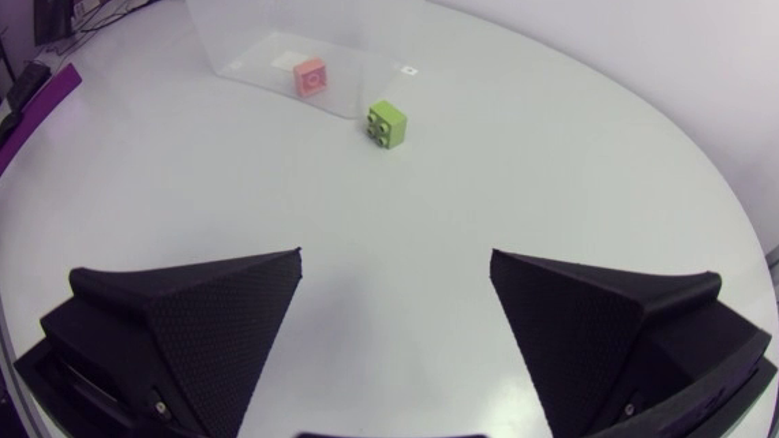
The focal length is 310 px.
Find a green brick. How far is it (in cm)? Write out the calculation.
Pixel: (386, 124)
Edge pixels: (386, 101), (386, 148)
Span in the image = 148 - 101 = 47 px
True span: about 4.3 cm
Distance from the camera = focal length * true span / span in the image = 310 * 4.3 / 47 = 28.4 cm
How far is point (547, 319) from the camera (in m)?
0.067
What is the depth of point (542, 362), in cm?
6.7
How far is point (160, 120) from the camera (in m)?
0.290
